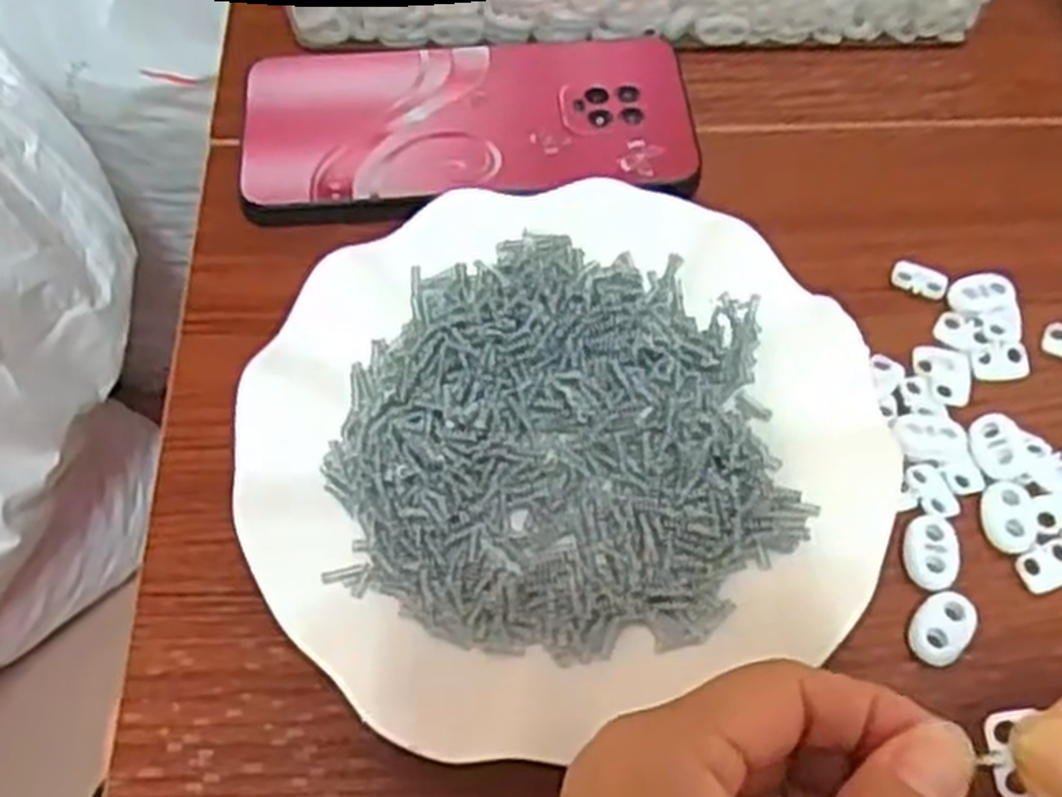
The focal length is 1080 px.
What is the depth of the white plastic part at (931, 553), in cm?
31.4
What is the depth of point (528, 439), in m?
0.31
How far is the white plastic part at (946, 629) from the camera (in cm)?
30.3
